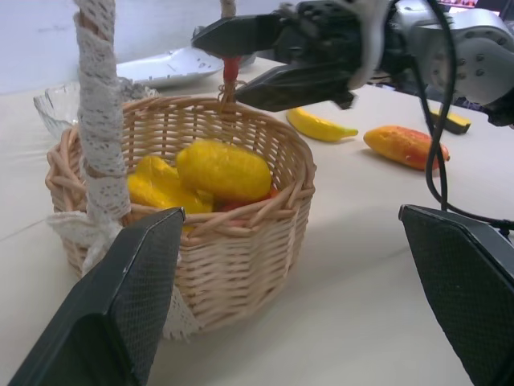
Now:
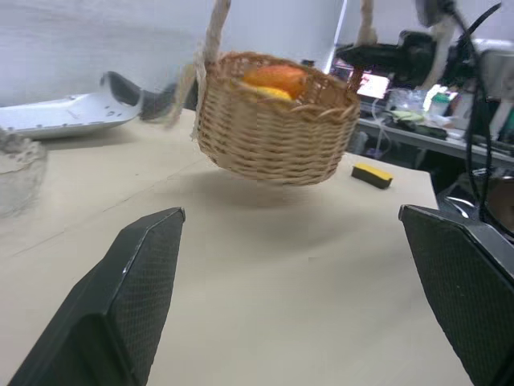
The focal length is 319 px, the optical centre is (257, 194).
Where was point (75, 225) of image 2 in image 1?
hidden
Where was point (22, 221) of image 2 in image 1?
hidden
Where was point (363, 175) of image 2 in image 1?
[439, 121]
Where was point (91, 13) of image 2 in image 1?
out of view
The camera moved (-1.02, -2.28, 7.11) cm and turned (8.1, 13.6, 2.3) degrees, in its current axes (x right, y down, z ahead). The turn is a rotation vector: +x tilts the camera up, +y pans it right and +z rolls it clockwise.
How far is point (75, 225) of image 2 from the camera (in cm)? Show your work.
In image 1: hidden, so can't triangulate
Estimated depth ≈ 30.1 cm
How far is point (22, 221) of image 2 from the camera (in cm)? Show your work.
In image 1: hidden, so can't triangulate
Estimated depth ≈ 29.0 cm
